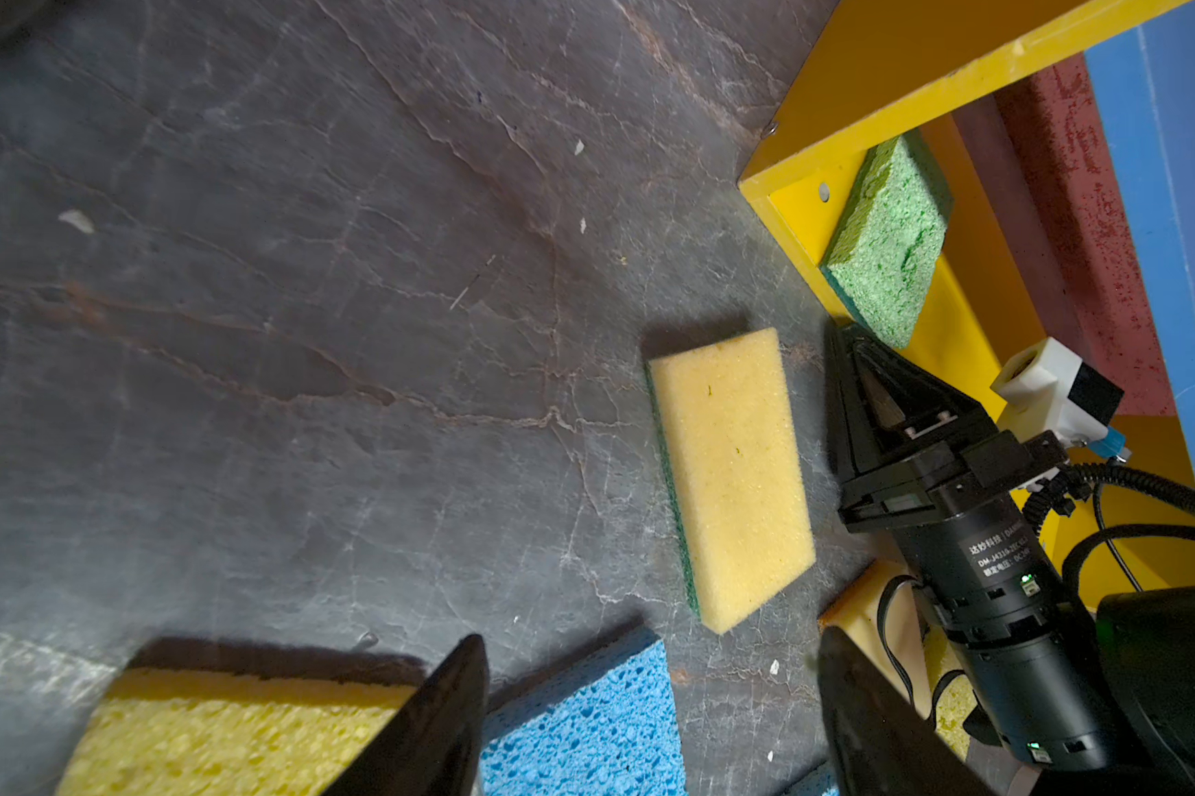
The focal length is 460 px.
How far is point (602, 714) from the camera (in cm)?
17.6
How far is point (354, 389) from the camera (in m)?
0.144
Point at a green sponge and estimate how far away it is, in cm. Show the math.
Pixel: (880, 261)
Opposite edges: (859, 321), (924, 142)
Apparent span = sqrt((924 - 859)^2 + (321 - 142)^2) = 190 px
Real span: about 11.7 cm
Depth = focal length * real span / apparent span = 460 * 11.7 / 190 = 28.3 cm
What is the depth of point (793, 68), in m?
0.263
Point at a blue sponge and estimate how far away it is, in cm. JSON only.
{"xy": [583, 741], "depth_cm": 17.1}
